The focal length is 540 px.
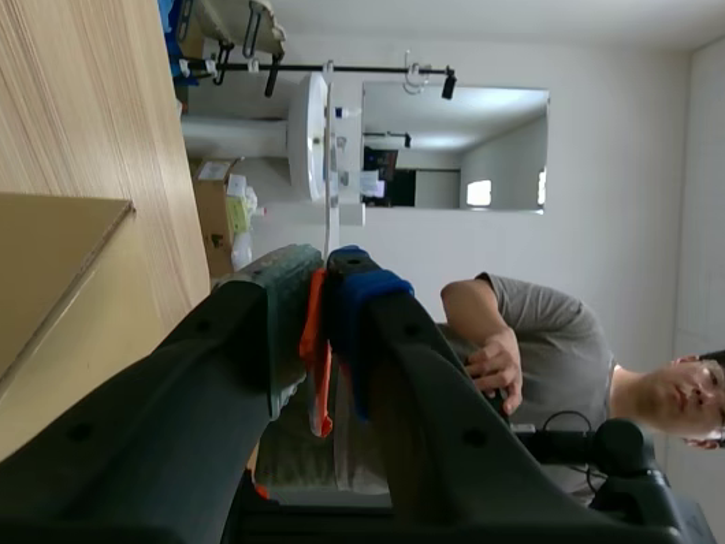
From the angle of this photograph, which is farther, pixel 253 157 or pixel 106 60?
pixel 253 157

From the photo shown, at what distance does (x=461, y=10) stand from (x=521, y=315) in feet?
5.00

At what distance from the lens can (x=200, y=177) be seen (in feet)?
6.66

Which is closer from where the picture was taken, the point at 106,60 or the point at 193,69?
the point at 106,60

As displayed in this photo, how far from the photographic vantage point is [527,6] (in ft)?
6.53

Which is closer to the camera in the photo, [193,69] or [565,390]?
[565,390]

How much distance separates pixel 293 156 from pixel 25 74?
1928 mm

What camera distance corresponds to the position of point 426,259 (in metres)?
2.56

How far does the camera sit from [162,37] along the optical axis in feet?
1.52

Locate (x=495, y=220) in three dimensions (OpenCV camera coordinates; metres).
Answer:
(0.633, -0.245, 2.521)

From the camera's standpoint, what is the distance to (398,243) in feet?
8.35

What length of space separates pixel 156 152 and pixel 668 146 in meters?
2.59

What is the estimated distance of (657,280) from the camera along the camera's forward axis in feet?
8.31

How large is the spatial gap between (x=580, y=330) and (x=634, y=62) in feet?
6.31

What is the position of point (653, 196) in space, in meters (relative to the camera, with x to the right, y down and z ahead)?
(1.377, -0.360, 2.473)

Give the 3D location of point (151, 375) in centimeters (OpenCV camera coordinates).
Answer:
(-2.9, 1.4, 7.5)

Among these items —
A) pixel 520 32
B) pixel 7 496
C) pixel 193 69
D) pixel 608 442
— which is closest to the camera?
pixel 7 496

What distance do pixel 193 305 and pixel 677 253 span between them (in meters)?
2.56

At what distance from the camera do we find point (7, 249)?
15.5 cm

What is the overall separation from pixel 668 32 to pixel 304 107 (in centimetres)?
157.2

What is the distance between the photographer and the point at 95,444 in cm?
6.2

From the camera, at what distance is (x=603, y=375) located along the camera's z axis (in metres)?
1.04

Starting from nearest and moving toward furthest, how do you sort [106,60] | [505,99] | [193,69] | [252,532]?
[106,60] → [252,532] → [193,69] → [505,99]
